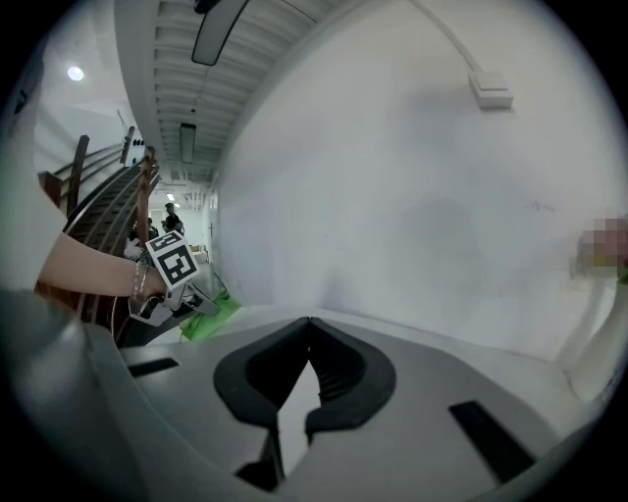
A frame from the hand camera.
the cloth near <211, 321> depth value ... 28 centimeters
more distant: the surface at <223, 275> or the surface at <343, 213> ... The surface at <223, 275>
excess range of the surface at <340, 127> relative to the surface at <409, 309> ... 11 centimeters
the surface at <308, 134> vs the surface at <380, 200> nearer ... The surface at <380, 200>
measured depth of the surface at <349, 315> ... 42 centimeters
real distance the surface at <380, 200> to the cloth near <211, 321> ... 52 centimeters
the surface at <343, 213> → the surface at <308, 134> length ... 41 centimeters
